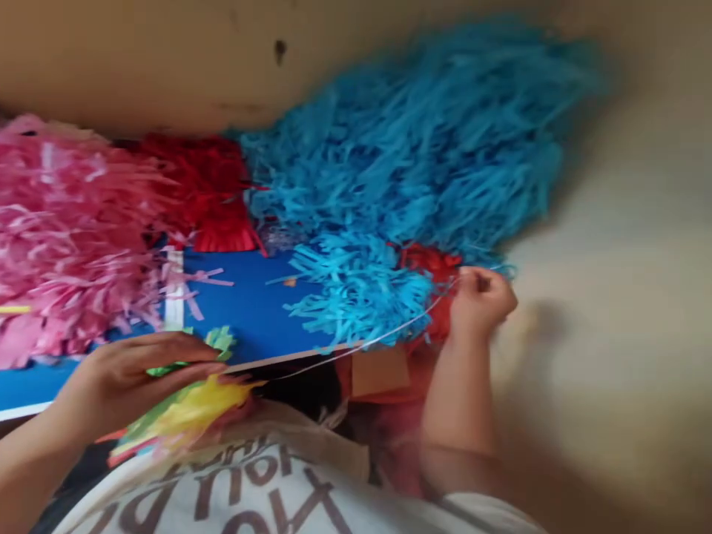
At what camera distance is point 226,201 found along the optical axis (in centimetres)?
38.1

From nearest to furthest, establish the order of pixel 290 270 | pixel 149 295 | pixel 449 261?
pixel 149 295 → pixel 290 270 → pixel 449 261

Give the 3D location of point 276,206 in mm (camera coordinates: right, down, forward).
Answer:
(-147, -149, 416)

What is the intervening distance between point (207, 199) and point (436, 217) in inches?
15.74

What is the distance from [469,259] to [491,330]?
0.230 metres

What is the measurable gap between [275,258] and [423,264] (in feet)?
0.994

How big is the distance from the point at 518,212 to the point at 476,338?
290mm

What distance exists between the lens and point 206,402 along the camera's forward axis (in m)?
0.261

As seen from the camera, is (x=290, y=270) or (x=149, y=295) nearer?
(x=149, y=295)

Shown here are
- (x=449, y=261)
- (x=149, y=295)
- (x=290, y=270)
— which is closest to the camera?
(x=149, y=295)

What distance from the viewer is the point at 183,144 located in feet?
1.374

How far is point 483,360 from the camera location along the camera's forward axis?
1.093 feet

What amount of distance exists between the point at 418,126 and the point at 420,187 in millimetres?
106

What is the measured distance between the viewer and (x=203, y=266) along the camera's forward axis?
364mm

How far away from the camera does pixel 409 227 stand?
0.426 m

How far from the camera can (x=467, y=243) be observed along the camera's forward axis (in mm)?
486

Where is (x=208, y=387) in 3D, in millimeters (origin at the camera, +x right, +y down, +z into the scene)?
(-185, 200, 274)

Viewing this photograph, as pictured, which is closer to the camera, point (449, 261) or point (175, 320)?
point (175, 320)

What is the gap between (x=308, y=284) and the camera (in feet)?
1.364

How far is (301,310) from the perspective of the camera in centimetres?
38.9

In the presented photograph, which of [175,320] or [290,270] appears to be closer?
[175,320]

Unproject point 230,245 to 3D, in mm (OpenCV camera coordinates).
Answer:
(-223, -50, 393)

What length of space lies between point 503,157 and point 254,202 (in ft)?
1.306
